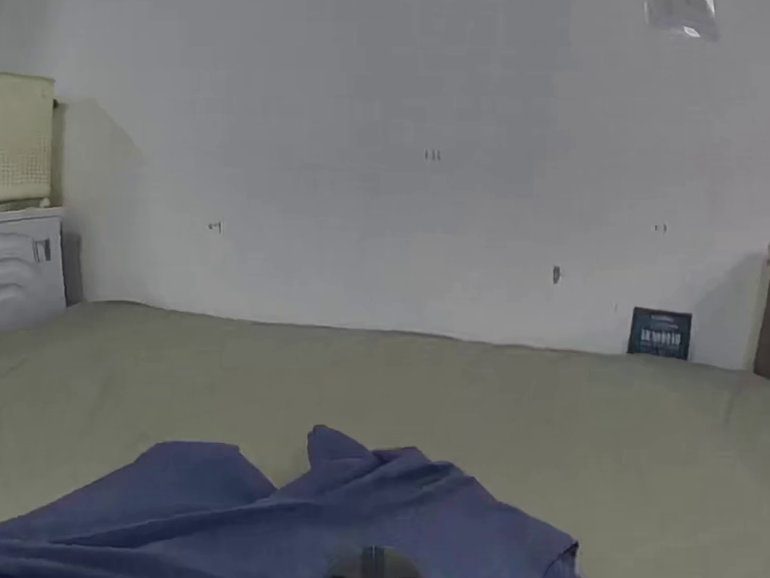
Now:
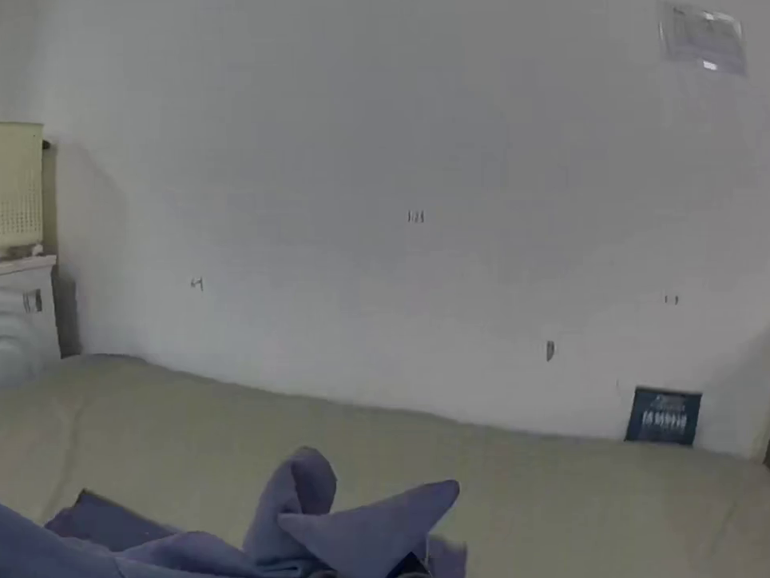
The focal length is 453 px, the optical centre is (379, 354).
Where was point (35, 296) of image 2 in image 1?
[44, 245]
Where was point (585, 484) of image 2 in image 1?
[601, 378]
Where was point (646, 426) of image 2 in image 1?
[645, 342]
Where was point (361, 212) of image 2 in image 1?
[379, 151]
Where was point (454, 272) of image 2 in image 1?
[466, 204]
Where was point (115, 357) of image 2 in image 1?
[120, 304]
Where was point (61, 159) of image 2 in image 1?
[70, 116]
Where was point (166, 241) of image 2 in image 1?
[182, 187]
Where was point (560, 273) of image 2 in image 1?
[561, 205]
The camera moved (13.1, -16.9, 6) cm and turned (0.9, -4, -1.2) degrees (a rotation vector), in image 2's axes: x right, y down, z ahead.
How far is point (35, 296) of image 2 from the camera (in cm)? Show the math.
Same point in image 1: (44, 245)
Lens distortion: too large to triangulate
Estimated depth ~ 122.9 cm
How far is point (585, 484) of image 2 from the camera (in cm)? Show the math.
Same point in image 1: (601, 378)
Lens distortion: too large to triangulate
Estimated depth ~ 76.6 cm
